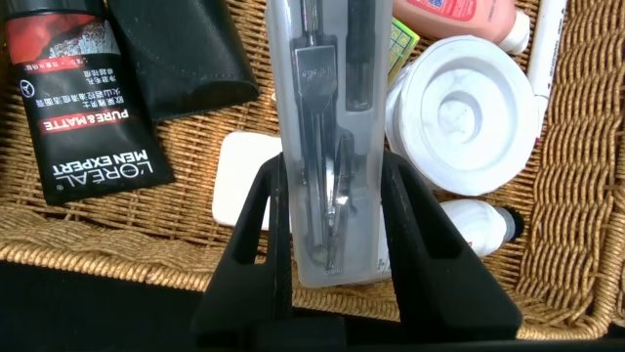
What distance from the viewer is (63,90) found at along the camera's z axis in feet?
0.56

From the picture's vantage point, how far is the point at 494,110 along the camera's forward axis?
22.0 cm

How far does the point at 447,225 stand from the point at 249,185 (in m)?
0.13

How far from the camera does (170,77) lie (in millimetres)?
188

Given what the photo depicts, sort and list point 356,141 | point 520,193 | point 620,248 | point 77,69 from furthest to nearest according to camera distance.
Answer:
point 520,193 → point 620,248 → point 77,69 → point 356,141

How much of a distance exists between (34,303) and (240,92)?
18.8cm

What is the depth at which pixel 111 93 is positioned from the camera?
0.18 metres

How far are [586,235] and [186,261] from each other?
256 mm

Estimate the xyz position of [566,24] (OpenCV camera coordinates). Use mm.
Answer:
(212, -122, 254)

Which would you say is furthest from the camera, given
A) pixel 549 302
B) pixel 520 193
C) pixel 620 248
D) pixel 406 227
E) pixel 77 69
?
pixel 520 193

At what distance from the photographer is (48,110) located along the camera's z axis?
0.17 meters

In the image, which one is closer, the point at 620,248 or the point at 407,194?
the point at 407,194

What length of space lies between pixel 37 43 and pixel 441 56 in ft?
0.76

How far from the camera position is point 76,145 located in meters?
0.18

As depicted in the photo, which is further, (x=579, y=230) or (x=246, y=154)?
(x=579, y=230)

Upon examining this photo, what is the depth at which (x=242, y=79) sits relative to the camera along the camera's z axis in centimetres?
18.5

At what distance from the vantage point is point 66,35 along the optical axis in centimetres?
16.4

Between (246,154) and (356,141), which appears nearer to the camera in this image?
(356,141)

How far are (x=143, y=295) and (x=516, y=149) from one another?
272mm

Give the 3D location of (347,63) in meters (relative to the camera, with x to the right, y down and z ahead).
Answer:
(0.013, -0.037, 0.104)

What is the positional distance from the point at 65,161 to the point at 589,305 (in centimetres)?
33.4

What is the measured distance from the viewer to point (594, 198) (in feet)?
0.69

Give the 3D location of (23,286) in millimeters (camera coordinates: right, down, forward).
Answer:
(-180, 71, 199)
